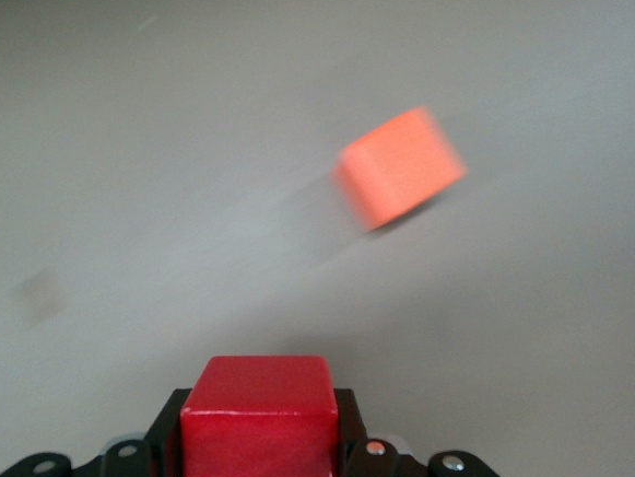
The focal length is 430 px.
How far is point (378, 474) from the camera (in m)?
0.103
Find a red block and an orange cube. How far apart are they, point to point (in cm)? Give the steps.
Red block: at (259, 415), depth ≈ 12.9 cm
Orange cube: at (406, 161), depth ≈ 26.2 cm
Offset in the image plane ≈ 13.3 cm
Depth offset = 26.2 − 12.9 = 13.3 cm
Straight-line distance = √(offset in the image plane² + depth offset²) = √(13.3² + 13.3²) = 18.8 cm
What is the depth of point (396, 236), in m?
0.296
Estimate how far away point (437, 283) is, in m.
0.294
